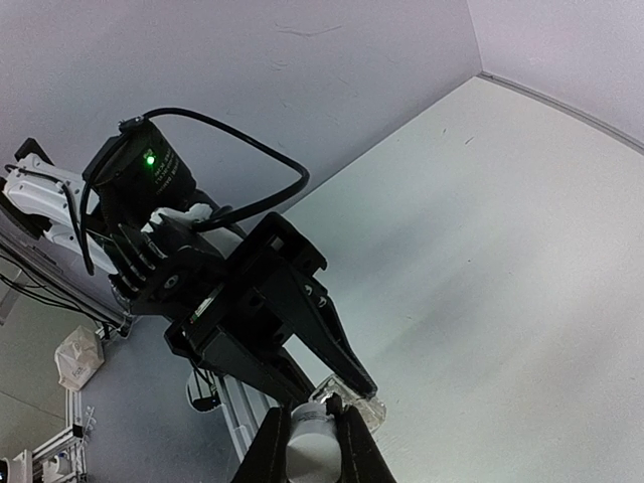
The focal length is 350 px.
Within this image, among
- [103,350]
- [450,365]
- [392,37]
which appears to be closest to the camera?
[450,365]

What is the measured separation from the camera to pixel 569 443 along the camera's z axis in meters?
0.263

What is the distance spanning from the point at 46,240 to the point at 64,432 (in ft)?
1.464

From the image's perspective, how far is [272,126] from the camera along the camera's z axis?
60.8cm

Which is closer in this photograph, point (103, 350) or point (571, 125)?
point (571, 125)

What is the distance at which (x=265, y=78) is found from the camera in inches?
21.73

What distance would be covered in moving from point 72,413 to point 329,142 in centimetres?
87.6

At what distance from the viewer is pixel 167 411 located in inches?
20.74

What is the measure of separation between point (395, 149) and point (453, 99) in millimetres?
194

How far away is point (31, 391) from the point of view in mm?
1083

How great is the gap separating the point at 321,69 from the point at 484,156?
0.331m

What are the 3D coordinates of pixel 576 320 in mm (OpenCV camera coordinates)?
(320, 96, 335)

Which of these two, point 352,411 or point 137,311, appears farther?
point 137,311

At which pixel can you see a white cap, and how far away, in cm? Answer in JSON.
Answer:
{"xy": [310, 451], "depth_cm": 7.2}

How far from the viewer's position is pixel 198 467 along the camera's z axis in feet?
1.430

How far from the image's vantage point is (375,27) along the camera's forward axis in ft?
1.856

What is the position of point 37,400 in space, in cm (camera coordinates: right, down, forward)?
(-126.7, 72.5, 111.7)

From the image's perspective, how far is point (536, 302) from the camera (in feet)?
1.231
